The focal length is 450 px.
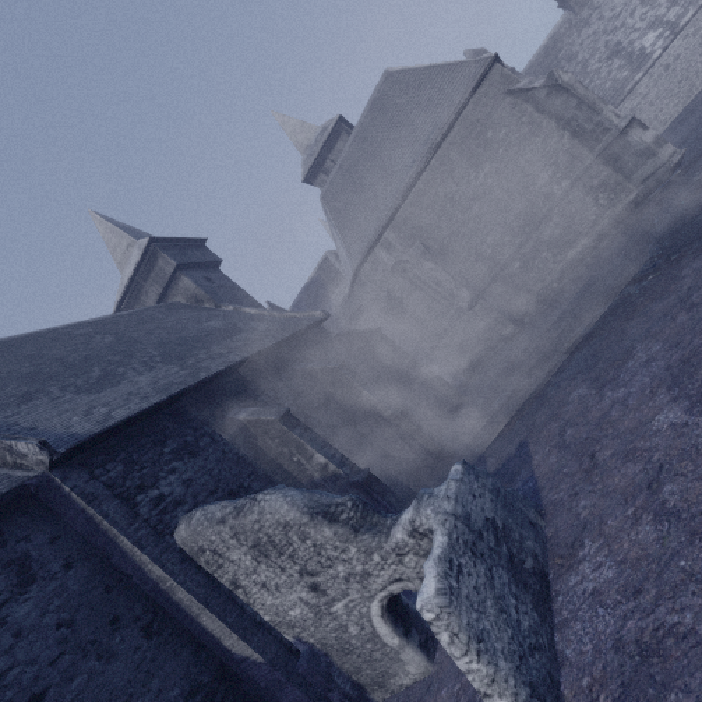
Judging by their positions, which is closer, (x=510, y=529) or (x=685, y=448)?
(x=685, y=448)

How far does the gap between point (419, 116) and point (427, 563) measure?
19520mm

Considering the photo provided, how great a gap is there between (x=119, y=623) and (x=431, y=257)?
1697 centimetres

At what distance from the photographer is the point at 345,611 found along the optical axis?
22.6 ft

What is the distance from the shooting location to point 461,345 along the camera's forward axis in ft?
70.9

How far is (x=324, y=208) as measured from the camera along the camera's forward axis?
2498 centimetres

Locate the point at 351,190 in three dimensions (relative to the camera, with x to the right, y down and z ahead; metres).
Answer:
(0.00, -8.06, 23.23)

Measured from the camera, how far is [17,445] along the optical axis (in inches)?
293

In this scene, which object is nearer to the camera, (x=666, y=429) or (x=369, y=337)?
(x=666, y=429)

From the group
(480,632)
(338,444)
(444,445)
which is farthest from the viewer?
(444,445)

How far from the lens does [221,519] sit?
732 centimetres

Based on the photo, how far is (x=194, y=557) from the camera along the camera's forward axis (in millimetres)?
7724

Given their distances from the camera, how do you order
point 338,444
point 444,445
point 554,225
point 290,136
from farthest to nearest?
point 290,136, point 554,225, point 444,445, point 338,444

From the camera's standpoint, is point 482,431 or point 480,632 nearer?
point 480,632

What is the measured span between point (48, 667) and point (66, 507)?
2.48 meters

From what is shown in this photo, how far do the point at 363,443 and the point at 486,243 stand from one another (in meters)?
10.8

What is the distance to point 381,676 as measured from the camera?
706 centimetres

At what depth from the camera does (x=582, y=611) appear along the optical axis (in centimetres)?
501

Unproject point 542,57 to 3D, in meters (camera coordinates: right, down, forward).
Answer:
(12.62, -19.24, 31.08)

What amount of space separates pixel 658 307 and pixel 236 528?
927cm

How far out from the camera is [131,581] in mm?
7541

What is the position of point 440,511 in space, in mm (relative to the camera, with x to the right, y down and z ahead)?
(1199, 2163, 5879)

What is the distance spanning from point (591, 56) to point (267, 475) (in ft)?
103
